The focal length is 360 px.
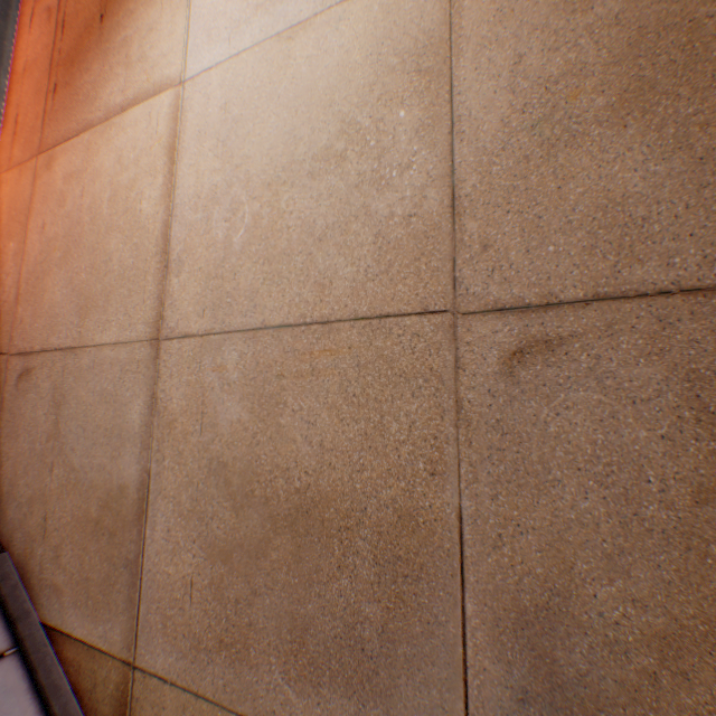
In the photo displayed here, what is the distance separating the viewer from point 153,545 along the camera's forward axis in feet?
5.54

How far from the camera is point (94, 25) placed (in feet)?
8.41

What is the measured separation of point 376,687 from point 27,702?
1612mm

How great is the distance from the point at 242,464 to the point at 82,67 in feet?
10.2

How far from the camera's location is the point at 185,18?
2115mm

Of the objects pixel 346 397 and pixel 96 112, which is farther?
pixel 96 112

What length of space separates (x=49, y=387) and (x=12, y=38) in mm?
3212

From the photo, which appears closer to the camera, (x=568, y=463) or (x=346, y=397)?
(x=568, y=463)

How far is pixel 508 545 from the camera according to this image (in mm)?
1084

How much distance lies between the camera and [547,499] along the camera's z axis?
1057mm

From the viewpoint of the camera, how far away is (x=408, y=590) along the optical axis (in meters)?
1.19

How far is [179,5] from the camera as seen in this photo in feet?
7.07

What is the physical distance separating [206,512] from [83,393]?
1.14m

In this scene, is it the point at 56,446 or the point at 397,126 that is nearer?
the point at 397,126

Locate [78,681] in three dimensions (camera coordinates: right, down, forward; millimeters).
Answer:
(-1390, 1613, 1783)

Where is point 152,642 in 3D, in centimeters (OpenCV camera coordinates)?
(-93, 129, 162)

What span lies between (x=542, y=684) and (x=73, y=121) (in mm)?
3908

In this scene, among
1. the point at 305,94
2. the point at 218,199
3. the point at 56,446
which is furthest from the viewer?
the point at 56,446

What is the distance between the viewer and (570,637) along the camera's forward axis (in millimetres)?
994

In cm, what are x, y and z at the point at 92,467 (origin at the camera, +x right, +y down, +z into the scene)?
(-145, 59, 195)

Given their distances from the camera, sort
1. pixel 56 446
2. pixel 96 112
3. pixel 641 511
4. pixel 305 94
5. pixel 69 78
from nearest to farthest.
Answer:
1. pixel 641 511
2. pixel 305 94
3. pixel 56 446
4. pixel 96 112
5. pixel 69 78

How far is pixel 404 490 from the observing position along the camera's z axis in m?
1.23

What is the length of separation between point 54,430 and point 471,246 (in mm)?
2524
